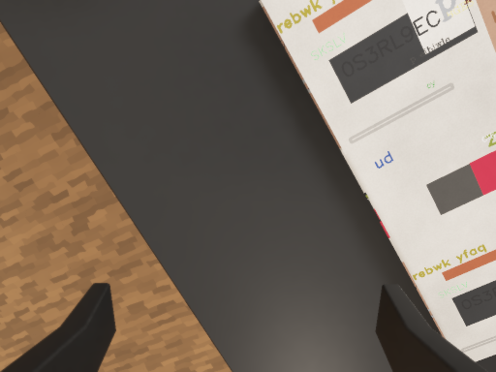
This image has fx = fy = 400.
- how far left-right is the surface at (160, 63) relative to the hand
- It's 4.3 cm to the left.
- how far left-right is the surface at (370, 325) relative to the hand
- It's 7.9 cm to the right.
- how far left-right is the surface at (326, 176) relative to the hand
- It's 4.4 cm to the right.
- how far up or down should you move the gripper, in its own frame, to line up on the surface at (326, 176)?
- Estimate: 1.1 cm up.
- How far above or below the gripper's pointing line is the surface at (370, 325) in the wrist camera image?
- 9.0 cm down.
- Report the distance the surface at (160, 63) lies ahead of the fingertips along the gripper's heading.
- 10.2 cm.
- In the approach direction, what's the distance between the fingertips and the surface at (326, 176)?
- The surface at (326, 176): 9.9 cm.
